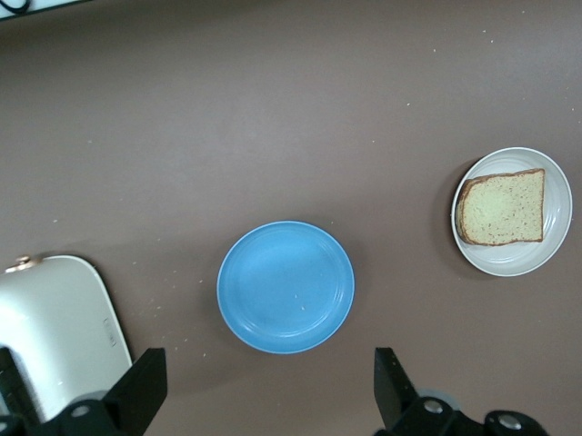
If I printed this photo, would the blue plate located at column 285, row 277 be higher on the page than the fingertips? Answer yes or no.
Yes.
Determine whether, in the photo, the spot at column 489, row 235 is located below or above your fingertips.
Above.
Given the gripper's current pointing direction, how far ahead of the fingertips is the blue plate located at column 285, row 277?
35.4 cm.
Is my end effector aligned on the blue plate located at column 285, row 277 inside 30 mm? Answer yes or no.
No.
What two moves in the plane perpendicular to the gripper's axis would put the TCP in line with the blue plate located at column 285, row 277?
0.2 cm left; 5.2 cm down.
